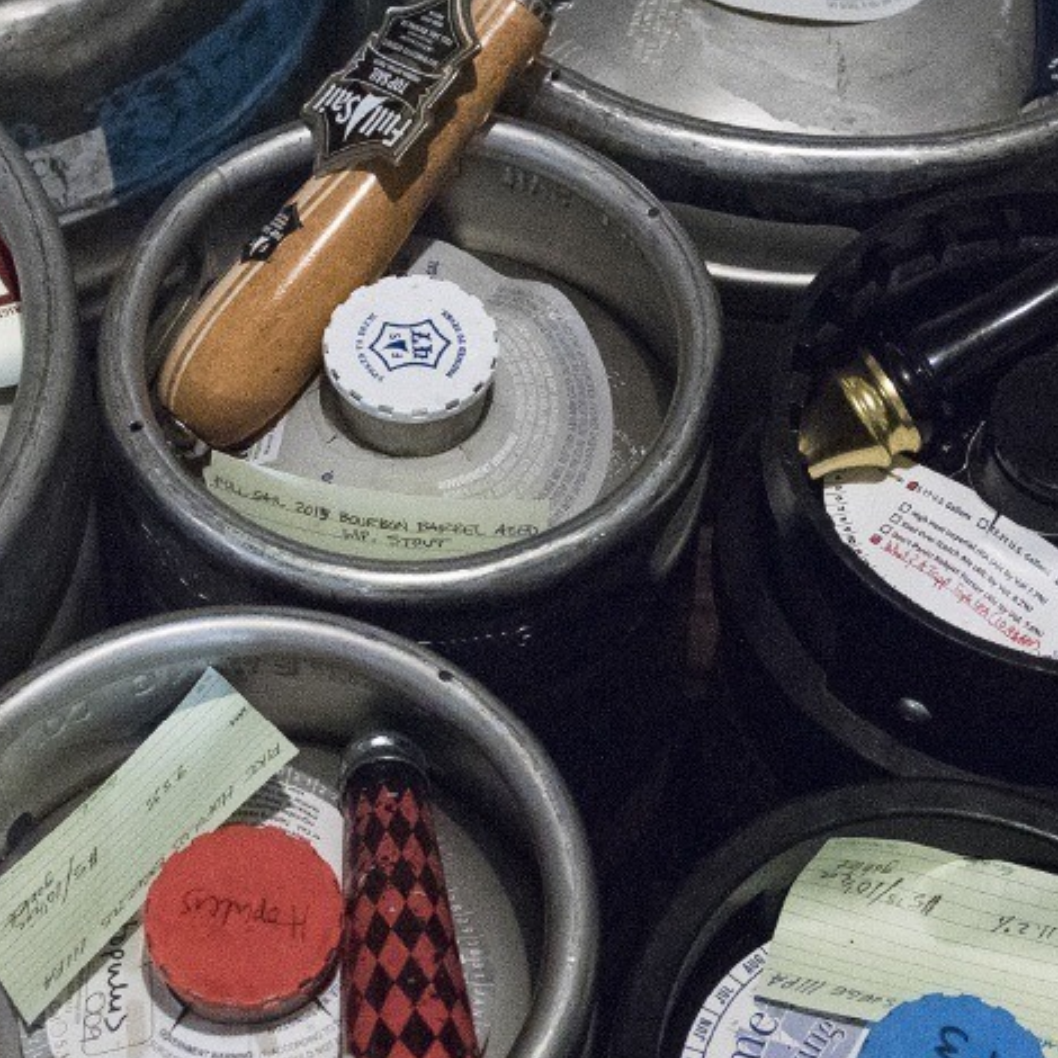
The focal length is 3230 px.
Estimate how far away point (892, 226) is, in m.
1.224
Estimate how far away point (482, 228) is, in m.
1.296
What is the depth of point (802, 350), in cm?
122.1
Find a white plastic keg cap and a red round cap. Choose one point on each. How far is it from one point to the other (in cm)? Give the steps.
White plastic keg cap: at (410, 363), depth: about 120.2 cm
Red round cap: at (244, 924), depth: about 106.5 cm
Gap in the image plane: about 19.6 cm
Depth gap = 120.2 - 106.5 = 13.7 cm
Total distance = sqrt(gap in the image plane^2 + depth gap^2) = sqrt(19.6^2 + 13.7^2) = 23.9 cm
